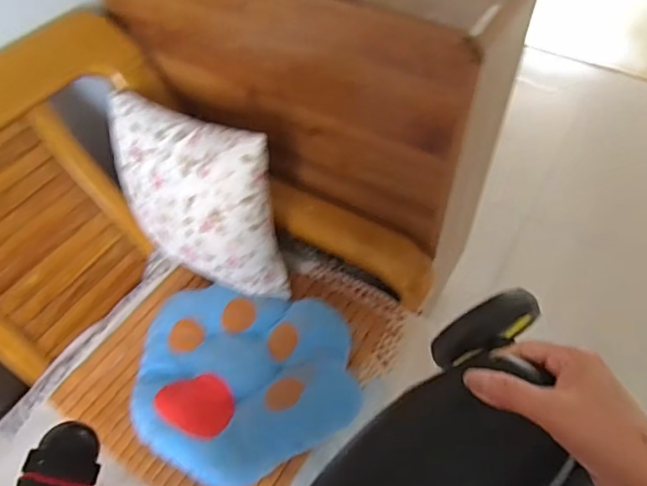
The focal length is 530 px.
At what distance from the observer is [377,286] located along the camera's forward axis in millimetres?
1094

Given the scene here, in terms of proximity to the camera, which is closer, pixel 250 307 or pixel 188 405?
pixel 188 405

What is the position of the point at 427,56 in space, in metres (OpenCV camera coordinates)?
(0.149, -0.266, 0.741)

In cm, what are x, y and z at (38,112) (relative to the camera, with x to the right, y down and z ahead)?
(-53.0, -24.3, 98.4)

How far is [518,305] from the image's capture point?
2.109 ft

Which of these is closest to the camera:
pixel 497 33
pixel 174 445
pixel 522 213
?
pixel 497 33

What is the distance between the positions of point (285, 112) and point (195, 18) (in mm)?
239

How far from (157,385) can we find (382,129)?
61.1 centimetres

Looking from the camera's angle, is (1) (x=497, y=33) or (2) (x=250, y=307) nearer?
(1) (x=497, y=33)

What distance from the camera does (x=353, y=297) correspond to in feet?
3.68

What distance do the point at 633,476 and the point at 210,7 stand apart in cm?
91.6

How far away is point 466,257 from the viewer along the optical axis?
174.2cm

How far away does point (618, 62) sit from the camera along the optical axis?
2467mm

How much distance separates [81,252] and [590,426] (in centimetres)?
98.1

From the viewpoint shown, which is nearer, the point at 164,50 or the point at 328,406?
the point at 328,406

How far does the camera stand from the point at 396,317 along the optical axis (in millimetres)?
1078

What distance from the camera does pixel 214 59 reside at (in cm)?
102.3

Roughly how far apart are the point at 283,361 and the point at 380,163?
39.6 centimetres

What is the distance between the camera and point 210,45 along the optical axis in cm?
100.0

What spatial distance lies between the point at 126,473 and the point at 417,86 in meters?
0.79

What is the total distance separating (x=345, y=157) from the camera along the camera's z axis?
3.295ft

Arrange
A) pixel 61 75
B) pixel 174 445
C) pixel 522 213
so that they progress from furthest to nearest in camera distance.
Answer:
pixel 522 213 > pixel 61 75 > pixel 174 445

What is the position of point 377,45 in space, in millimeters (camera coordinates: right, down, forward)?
(81, -296, 779)
